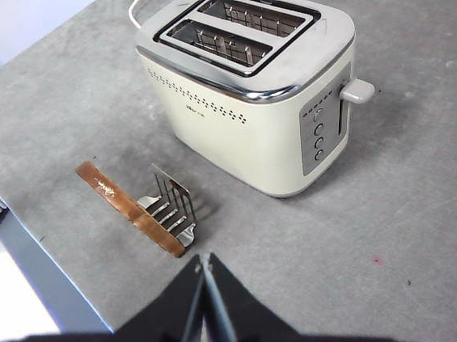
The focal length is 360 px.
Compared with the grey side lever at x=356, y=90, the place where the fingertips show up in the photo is lower.
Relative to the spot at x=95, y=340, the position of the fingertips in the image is higher.
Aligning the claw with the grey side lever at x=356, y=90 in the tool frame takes 15.2 centimeters right and 3.5 centimeters up.
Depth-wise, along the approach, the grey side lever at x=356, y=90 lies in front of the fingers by 27.6 centimeters.
